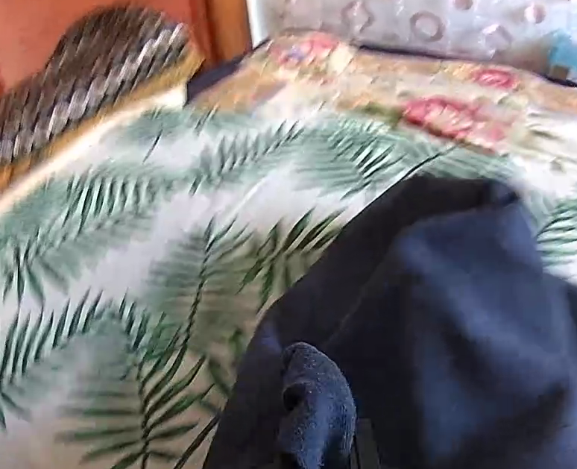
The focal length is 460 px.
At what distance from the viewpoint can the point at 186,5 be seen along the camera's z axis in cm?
116.6

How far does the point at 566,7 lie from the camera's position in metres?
1.260

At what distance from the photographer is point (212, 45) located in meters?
1.303

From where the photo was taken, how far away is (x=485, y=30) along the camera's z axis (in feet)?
4.791

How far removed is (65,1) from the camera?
85.4 cm
